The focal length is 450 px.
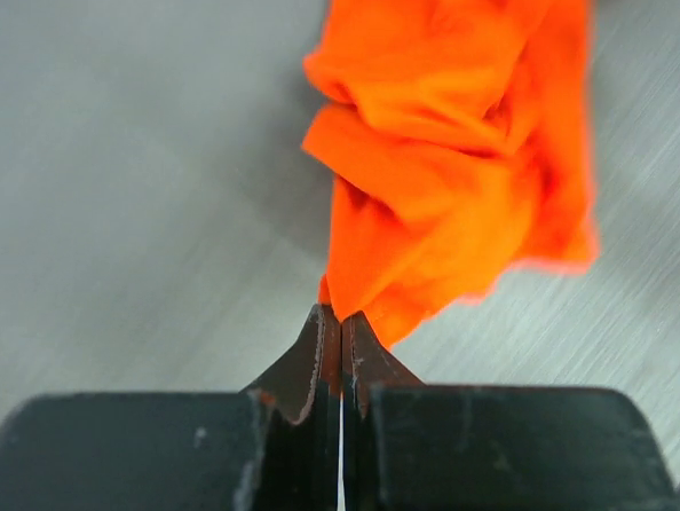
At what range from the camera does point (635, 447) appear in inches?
1.21

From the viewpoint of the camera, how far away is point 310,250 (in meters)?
0.34

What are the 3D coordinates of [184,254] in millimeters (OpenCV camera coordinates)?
(-115, 0, 335)

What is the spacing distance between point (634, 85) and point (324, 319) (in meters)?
0.34

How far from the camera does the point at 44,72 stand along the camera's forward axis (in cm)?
31.8

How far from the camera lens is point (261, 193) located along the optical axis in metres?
0.33

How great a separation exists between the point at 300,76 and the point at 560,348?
0.946 feet

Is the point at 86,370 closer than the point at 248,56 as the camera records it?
No

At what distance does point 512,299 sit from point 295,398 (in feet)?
1.00

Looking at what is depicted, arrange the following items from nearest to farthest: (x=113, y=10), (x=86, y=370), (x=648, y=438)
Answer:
1. (x=648, y=438)
2. (x=113, y=10)
3. (x=86, y=370)

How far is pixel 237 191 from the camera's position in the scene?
33.1cm

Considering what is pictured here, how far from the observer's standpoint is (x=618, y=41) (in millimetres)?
325

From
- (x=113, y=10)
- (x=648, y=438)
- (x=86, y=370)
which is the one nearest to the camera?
(x=648, y=438)

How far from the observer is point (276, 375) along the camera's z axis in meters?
0.09

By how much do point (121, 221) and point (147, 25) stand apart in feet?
0.46

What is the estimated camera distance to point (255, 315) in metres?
0.34

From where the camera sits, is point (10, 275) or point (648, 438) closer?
point (648, 438)

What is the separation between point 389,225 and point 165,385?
0.22 metres

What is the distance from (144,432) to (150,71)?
1.127 feet

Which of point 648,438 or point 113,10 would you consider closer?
point 648,438

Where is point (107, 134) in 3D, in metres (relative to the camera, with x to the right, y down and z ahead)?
(-0.167, -0.087, 0.324)

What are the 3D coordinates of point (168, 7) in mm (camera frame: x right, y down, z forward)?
(-120, -174, 315)

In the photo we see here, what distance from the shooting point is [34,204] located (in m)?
0.33
